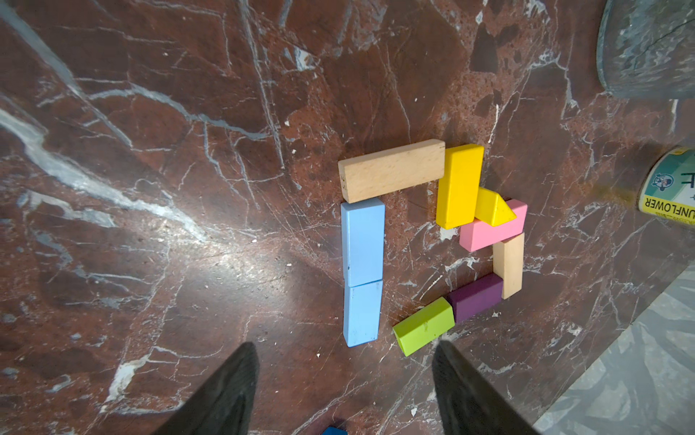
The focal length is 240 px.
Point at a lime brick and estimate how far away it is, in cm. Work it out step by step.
Position in the image: (422, 325)
Edge pixels: (398, 342), (452, 308)
Span in pixels = sqrt((452 - 398)^2 + (342 - 308)^2) = 64 px
Real span: about 6.3 cm
Depth = focal length * real span / span in pixels = 240 * 6.3 / 64 = 23.6 cm
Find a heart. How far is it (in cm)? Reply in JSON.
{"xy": [391, 169], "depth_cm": 16.4}
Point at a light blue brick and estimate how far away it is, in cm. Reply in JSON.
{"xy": [361, 312], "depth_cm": 20.4}
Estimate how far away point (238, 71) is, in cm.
12.9
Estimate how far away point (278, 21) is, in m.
0.127
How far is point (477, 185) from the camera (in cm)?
19.5
